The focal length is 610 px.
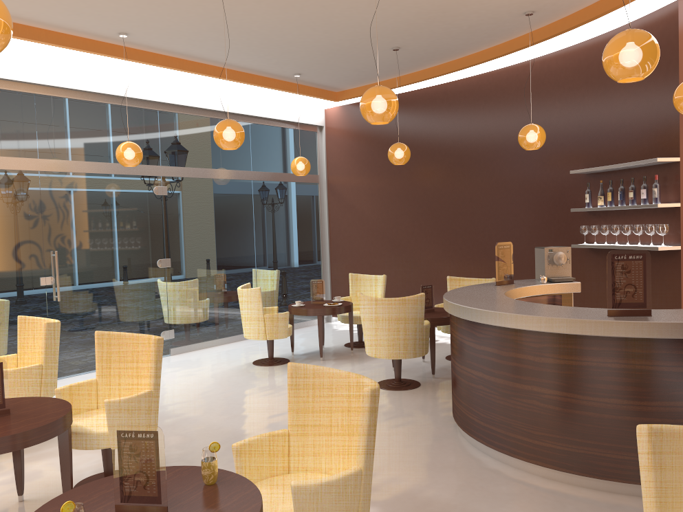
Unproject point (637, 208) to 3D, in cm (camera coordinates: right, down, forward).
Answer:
(305, -49, 629)

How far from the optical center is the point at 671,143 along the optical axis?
6062mm

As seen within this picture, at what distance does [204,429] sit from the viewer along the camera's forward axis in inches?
209

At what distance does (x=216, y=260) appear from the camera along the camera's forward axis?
911 cm

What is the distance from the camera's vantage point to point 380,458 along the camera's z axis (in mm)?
4507

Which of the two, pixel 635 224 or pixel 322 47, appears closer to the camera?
pixel 635 224

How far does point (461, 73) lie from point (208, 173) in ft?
13.0

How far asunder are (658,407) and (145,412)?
322 centimetres

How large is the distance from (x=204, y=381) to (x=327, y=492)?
15.6 ft

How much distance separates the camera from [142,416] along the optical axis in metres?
4.03

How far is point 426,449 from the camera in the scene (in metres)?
4.65

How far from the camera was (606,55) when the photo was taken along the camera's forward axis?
11.3 ft

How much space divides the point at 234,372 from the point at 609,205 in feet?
15.5

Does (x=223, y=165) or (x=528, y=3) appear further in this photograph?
(x=223, y=165)

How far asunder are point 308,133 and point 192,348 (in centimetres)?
421

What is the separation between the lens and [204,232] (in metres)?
8.95

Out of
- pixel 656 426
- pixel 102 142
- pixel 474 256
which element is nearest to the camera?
pixel 656 426

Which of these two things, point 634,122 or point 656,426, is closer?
point 656,426

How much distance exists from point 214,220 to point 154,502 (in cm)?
706

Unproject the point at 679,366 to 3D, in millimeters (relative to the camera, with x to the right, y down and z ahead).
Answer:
(2000, 655, 3607)

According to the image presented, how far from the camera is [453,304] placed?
186 inches

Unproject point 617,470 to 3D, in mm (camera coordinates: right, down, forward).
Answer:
(1699, 1322, 3760)

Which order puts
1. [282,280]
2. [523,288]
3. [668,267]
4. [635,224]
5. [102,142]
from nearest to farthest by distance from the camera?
[523,288], [668,267], [635,224], [102,142], [282,280]
